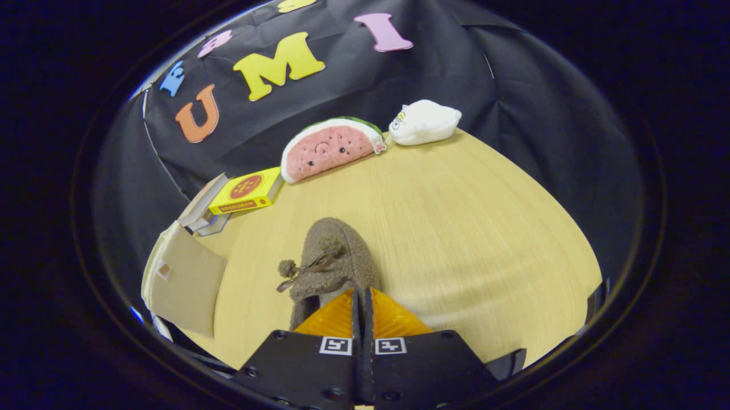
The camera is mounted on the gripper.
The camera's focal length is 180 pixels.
Q1. How much distance separates the camera from the surface at [266, 139]?
A1. 66.1 centimetres

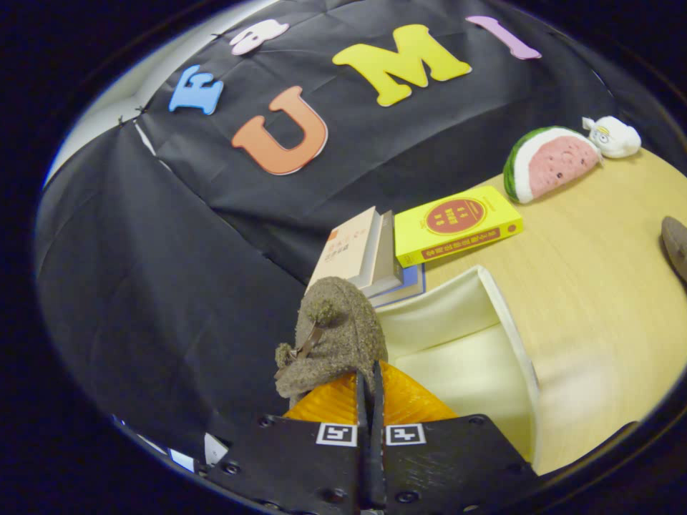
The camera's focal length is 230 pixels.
Q2. How much distance separates the camera from the watermelon-slice plush near [549, 162]?
A2. 29.2 centimetres

